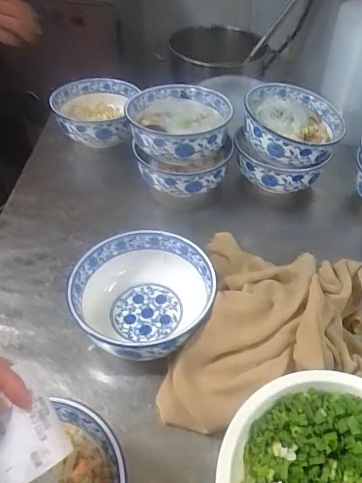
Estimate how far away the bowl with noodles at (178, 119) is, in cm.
70.4
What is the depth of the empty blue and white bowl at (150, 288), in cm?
52.4
